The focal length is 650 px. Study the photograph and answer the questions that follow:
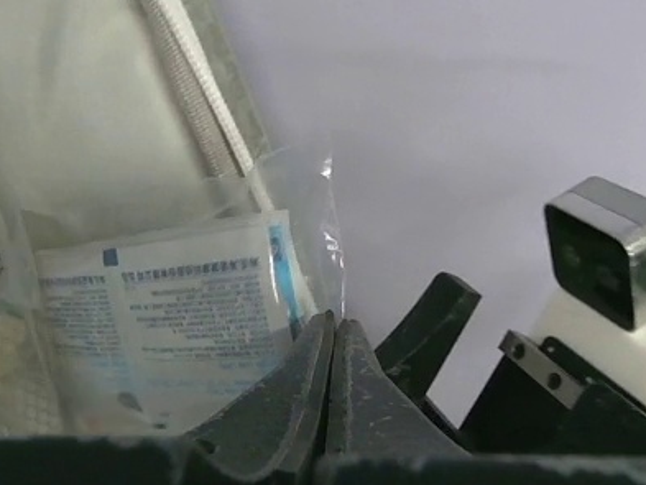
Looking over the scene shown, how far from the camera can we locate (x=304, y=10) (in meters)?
0.617

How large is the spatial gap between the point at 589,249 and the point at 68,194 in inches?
6.56

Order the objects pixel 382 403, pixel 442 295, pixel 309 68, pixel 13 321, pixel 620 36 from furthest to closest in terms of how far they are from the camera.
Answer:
pixel 309 68
pixel 620 36
pixel 442 295
pixel 13 321
pixel 382 403

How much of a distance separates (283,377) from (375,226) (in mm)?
573

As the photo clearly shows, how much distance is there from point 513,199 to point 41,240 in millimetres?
466

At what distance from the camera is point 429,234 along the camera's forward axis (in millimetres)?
643

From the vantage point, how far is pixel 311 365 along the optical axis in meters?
0.109

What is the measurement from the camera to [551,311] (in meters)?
0.242

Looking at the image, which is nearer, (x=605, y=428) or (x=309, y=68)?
(x=605, y=428)

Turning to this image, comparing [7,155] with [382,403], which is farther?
[7,155]

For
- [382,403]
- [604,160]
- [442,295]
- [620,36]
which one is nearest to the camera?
[382,403]

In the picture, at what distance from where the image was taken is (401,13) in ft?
1.873

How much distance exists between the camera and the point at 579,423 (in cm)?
20.0

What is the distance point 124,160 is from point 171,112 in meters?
0.021

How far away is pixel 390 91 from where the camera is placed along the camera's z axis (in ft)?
1.984

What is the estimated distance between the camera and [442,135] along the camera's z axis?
23.42 inches

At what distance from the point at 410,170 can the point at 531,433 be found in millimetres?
422

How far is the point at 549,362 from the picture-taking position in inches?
9.01

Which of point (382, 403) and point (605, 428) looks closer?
point (382, 403)

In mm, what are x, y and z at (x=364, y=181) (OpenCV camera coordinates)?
(43, -62, 658)

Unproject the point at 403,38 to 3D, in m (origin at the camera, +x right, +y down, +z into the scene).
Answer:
(0.073, -0.183, 0.578)

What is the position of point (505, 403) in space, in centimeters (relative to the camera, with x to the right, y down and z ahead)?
(7.0, 6.2, 24.1)

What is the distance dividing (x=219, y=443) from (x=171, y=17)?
0.387 feet
